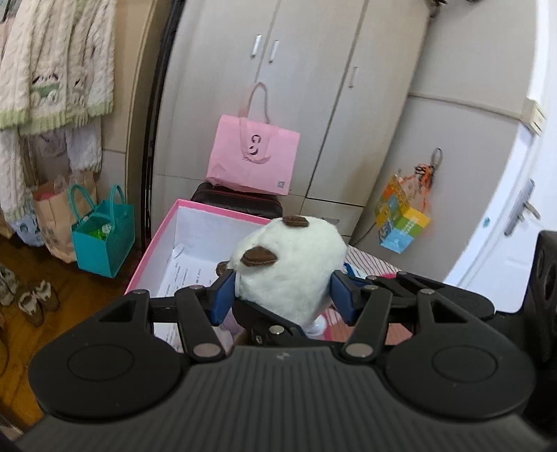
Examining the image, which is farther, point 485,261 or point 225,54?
point 225,54

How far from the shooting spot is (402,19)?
852 millimetres

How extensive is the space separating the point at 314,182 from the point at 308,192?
56 mm

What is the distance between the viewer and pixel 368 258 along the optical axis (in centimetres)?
61.4

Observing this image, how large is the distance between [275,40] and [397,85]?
596 mm

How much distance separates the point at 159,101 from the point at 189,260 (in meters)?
0.813

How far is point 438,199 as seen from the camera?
84.8cm

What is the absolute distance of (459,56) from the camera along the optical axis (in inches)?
29.26

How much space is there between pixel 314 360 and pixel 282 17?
3.584ft

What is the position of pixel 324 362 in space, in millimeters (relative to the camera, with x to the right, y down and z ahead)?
(11, 37, 58)

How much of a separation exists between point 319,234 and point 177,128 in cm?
97.7

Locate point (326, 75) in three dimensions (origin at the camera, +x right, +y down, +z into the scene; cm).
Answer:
(18.4, -57.4, 95.7)

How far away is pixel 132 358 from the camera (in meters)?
0.052

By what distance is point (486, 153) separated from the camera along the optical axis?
0.640 metres

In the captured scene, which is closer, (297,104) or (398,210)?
(398,210)

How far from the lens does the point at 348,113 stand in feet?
3.478

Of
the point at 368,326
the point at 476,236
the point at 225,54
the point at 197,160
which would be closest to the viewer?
the point at 368,326

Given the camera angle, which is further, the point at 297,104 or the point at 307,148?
the point at 307,148

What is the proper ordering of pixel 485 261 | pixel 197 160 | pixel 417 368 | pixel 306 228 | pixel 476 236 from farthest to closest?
pixel 197 160
pixel 485 261
pixel 476 236
pixel 306 228
pixel 417 368

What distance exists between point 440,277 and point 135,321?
0.933m

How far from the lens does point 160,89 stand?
2.948ft

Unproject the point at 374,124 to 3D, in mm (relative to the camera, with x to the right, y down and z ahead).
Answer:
(432, -419, 1109)

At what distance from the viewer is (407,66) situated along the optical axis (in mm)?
982
